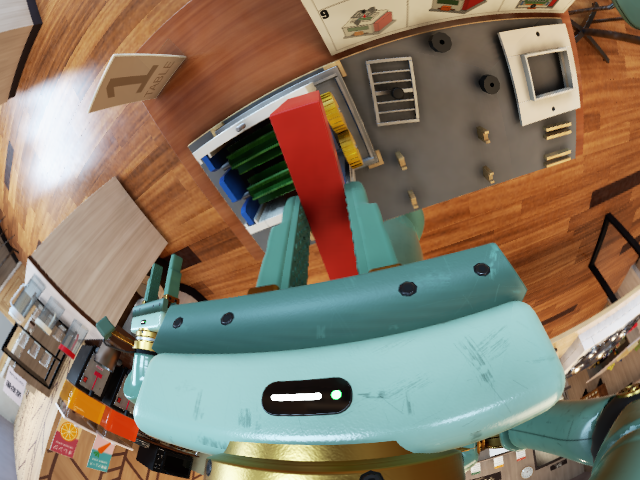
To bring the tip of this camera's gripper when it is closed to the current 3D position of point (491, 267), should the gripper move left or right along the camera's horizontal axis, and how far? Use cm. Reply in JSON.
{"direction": "right", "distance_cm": 4.0}

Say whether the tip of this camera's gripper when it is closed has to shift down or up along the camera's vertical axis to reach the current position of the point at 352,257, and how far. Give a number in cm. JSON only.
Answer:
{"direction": "down", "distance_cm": 3.4}

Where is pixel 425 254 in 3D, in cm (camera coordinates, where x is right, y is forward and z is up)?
(62.7, 139.7, -8.6)

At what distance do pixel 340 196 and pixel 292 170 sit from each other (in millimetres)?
30

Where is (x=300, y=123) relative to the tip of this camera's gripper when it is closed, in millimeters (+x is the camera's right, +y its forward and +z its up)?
(-13, -40, 33)

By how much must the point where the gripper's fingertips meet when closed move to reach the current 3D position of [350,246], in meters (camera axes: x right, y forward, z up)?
(0.015, 0.008, -0.027)

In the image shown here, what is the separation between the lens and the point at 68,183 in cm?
119.5

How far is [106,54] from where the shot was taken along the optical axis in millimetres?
692

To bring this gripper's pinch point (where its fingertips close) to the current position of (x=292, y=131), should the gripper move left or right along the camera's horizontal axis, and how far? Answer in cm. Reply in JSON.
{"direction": "left", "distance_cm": 1.7}

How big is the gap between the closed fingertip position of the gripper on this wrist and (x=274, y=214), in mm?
182

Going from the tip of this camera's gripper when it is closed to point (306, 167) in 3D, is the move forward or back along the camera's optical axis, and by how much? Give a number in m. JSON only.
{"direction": "back", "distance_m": 0.025}

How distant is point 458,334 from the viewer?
1.73 inches

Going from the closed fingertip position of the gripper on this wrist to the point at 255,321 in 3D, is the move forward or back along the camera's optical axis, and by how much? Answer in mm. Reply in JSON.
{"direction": "back", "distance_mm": 87}

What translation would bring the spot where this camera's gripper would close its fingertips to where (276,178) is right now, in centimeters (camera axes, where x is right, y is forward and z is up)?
(-5.9, 15.8, 5.6)

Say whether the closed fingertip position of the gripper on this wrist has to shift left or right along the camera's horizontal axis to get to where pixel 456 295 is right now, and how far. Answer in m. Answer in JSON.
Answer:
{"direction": "right", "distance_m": 0.028}

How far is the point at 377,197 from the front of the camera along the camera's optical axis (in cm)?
39.5

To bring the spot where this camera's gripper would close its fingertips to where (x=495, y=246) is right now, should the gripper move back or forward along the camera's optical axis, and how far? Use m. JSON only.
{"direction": "back", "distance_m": 0.092}

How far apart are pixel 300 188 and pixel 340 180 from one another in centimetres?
2.2

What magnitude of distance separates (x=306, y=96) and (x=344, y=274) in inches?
4.89

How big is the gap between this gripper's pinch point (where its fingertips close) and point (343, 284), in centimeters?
9.2
